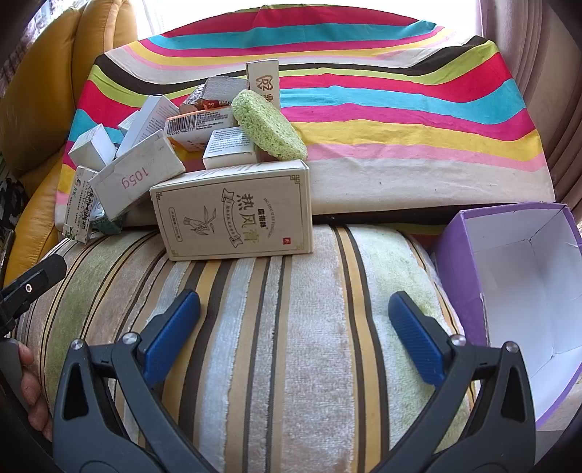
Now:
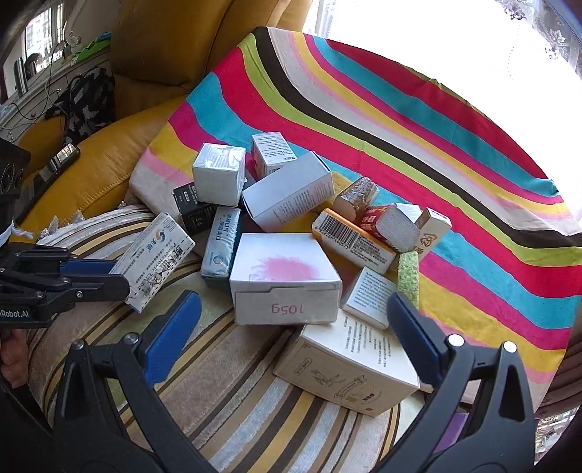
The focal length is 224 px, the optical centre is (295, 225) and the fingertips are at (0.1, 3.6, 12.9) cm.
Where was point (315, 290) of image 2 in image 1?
[145, 148]
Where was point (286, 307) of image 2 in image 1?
[132, 176]
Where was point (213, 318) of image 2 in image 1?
[121, 251]
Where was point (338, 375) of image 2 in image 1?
[206, 207]
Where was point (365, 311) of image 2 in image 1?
[223, 152]
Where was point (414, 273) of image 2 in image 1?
[243, 100]
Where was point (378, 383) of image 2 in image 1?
[250, 189]
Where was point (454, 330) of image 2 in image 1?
[371, 145]
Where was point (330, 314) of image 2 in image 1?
[171, 162]
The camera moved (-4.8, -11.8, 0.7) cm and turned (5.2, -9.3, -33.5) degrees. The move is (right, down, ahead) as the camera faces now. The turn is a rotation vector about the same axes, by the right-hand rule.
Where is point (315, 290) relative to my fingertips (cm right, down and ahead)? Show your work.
Same point in image 1: (145, 148)
Lens distortion: too large to triangulate
Estimated depth ≈ 12.6 cm
Right of the camera ≈ 1.2 cm
Down from the camera ≈ 3.8 cm
Offset = (right, down, depth) - fingertips = (1.2, 3.8, 12.6) - (0.1, 3.6, 12.9) = (1.1, 0.2, -0.3) cm
Between the fingers? yes
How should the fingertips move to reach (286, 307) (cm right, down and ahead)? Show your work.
Same point in image 1: (132, 176)
Lens distortion: too large to triangulate
Estimated depth ≈ 12.6 cm
Right of the camera ≈ -0.5 cm
Down from the camera ≈ 4.8 cm
Offset = (right, down, depth) - fingertips = (-0.5, 4.8, 12.6) - (0.1, 3.6, 12.9) = (-0.6, 1.2, -0.3) cm
Between the fingers? maybe
